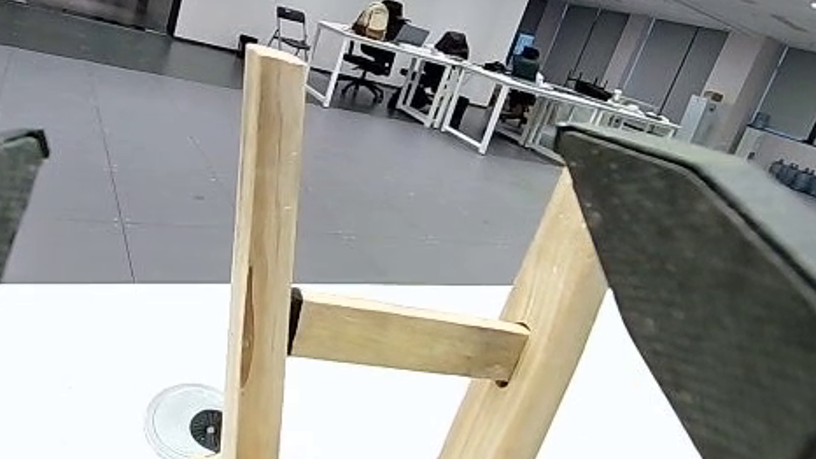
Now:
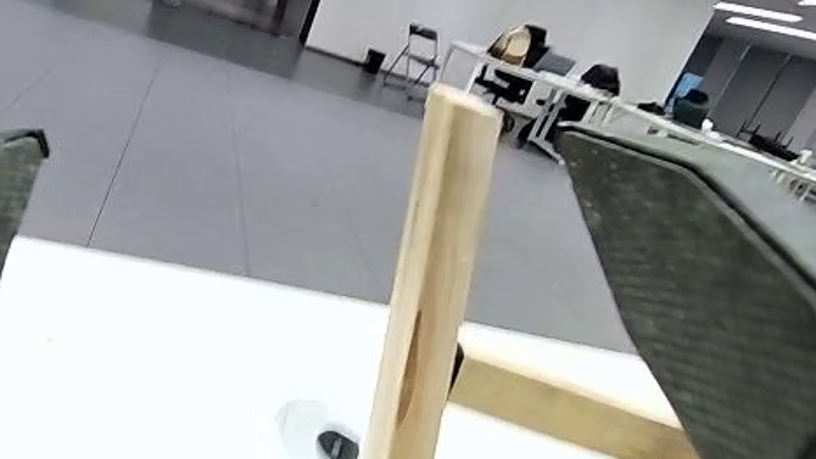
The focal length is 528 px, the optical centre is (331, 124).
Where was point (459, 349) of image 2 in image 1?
[295, 296]
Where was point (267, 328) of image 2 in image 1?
[137, 324]
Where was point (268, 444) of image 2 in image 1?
[145, 435]
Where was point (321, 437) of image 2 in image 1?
[196, 417]
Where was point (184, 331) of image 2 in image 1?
[44, 344]
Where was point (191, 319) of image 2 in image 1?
[51, 331]
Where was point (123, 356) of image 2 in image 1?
out of view
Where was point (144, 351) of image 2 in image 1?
out of view
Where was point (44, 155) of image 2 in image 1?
on the gripper
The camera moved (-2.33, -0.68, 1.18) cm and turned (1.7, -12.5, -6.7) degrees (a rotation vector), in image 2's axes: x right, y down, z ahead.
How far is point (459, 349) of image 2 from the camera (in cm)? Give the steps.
Match in image 1: (295, 296)
Lens distortion: small
Corrected for the turn = (295, 296) rotated by (-1.7, 12.5, 6.7) degrees = (390, 316)
Parallax in x = 390 - 459 = -69 px
Pixels from centre = 390 - 331 = 59 px
Depth = (focal length * move right - pixels from centre * move ahead) / parallax = (528 * (-2.33) - 59 * 1.18) / (-69) = (-1230.24 - 69.62) / (-69) = -1299.86 / (-69) = 18.8 cm
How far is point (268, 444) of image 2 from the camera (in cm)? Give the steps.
Match in image 1: (145, 435)
Lens distortion: small
Corrected for the turn = (145, 435) rotated by (-1.7, 12.5, 6.7) degrees = (231, 421)
Parallax in x = 231 - 268 = -37 px
Pixels from centre = 231 - 331 = -100 px
Depth = (focal length * move right - pixels from centre * move ahead) / parallax = (528 * (-2.33) - (-100) * 1.18) / (-37) = (-1230.24 - (-118)) / (-37) = -1112.24 / (-37) = 30.1 cm
